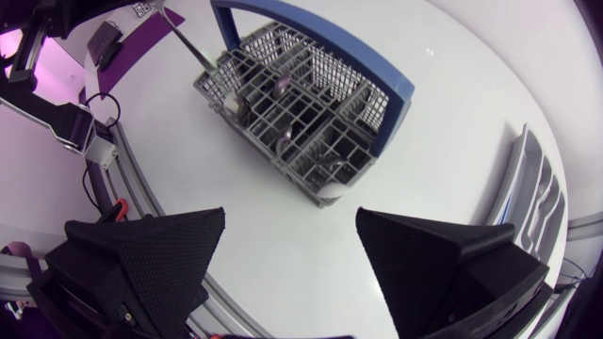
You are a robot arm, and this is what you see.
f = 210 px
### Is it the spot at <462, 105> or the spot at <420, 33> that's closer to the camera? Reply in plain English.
In the depth comparison of the spot at <462, 105> and the spot at <420, 33>, the closer one is the spot at <462, 105>.

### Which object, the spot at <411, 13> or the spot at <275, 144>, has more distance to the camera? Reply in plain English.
Comparing the spot at <275, 144> and the spot at <411, 13>, the more distant object is the spot at <411, 13>.

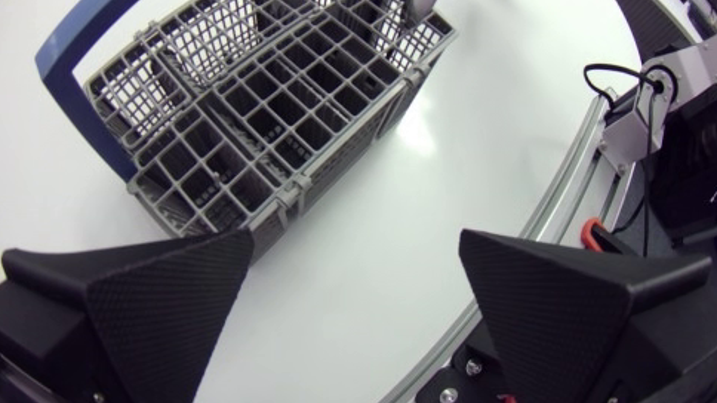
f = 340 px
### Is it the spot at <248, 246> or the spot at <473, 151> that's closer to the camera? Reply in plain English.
In the depth comparison of the spot at <248, 246> and the spot at <473, 151>, the closer one is the spot at <248, 246>.

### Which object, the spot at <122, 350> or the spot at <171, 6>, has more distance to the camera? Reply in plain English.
Comparing the spot at <171, 6> and the spot at <122, 350>, the more distant object is the spot at <171, 6>.

